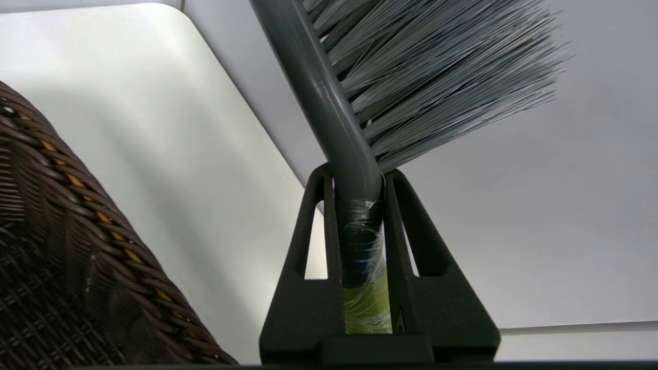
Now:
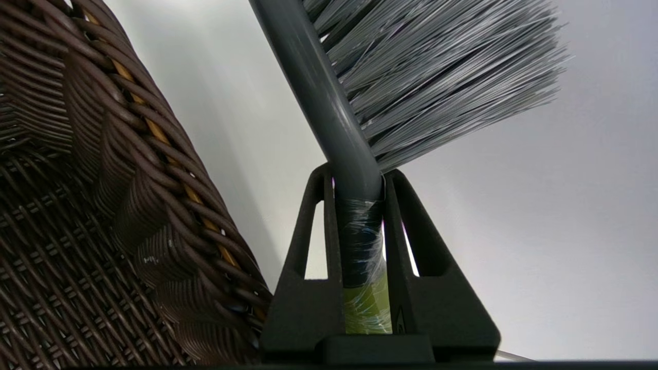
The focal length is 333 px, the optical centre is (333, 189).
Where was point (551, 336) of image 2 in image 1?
hidden
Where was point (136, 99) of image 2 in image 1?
[59, 162]
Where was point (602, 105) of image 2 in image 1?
hidden
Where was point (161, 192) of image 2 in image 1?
[82, 221]
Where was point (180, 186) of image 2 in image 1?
[94, 214]
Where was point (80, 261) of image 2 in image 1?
[35, 307]
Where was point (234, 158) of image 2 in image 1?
[170, 208]
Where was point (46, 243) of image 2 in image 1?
[5, 295]
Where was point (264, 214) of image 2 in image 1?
[202, 250]
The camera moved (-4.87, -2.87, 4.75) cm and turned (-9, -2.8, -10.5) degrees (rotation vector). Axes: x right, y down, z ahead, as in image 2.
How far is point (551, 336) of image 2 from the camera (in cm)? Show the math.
In image 1: hidden, so can't triangulate
Estimated depth ≈ 21.9 cm
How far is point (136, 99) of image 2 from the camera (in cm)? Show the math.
In image 1: (59, 162)
Lens distortion: small
With the camera's turn undone = (59, 162) rotated by (9, 2.8, 10.5) degrees = (90, 62)
Shift in x = 90 − 136 = -46 px
Pixels from centre = 90 − 333 = -243 px
Depth = (focal length × move right − pixels from centre × move ahead) / shift = (333 × (-4.87) − (-243) × 4.75) / (-46) = (-1621.71 − (-1154.25)) / (-46) = -467.46 / (-46) = 10.2 cm
